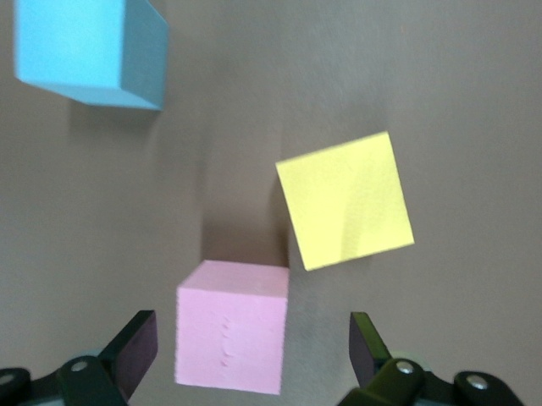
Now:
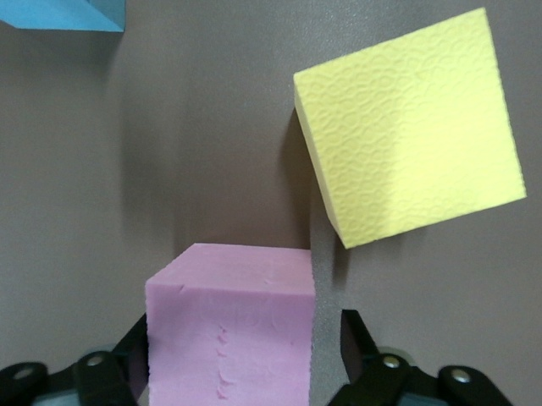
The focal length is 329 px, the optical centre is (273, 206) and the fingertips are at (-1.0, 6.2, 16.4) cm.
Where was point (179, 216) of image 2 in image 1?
[195, 240]
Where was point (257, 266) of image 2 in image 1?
[250, 278]
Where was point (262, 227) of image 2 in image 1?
[255, 249]
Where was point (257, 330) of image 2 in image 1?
[249, 321]
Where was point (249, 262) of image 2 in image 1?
[245, 275]
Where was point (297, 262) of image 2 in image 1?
[278, 276]
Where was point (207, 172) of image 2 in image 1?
[217, 210]
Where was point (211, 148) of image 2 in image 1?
[220, 193]
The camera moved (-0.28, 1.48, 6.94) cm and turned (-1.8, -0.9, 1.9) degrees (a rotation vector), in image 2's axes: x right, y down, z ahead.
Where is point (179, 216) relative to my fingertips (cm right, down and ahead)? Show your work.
Same point in image 1: (195, 240)
Lens distortion: small
With the camera's turn undone = (195, 240) rotated by (1.8, 0.9, -1.9) degrees = (202, 232)
Parallax in x = 202 - 179 = 23 px
Pixels from centre = 202 - 273 = -71 px
Depth = (focal length * move right - pixels from centre * move ahead) / parallax = (329 * (-0.28) - (-71) * 6.94) / 23 = (-92.12 - (-492.74)) / 23 = 400.62 / 23 = 17.4 cm
Right of the camera = (x - centre x) * depth / focal length = (179 - 273) * 17.4 / 329 = -5.0 cm
Down from the camera = (y - centre y) * depth / focal length = (216 - 206) * 17.4 / 329 = 0.5 cm
Offset = (right, down, depth) - fingertips = (-5.0, 0.5, 17.4) - (-1.0, 6.2, 16.4) = (-4.0, -5.7, 1.0) cm
Is that point where the fingertips would close? no
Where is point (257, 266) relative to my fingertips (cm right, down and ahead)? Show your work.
Same point in image 1: (250, 278)
Lens distortion: small
With the camera's turn undone = (250, 278) rotated by (1.8, 0.9, -1.9) degrees = (258, 268)
Parallax in y = 268 - 266 = 2 px, too small to triangulate
Estimated depth ≈ 14.5 cm
Right of the camera = (x - centre x) * depth / focal length = (257 - 273) * 14.5 / 329 = -0.7 cm
Down from the camera = (y - centre y) * depth / focal length = (266 - 206) * 14.5 / 329 = 2.6 cm
Offset = (right, down, depth) - fingertips = (-0.7, 2.6, 14.5) - (-1.0, 6.2, 16.4) = (0.3, -3.6, -1.9) cm
Is that point where the fingertips would close? no
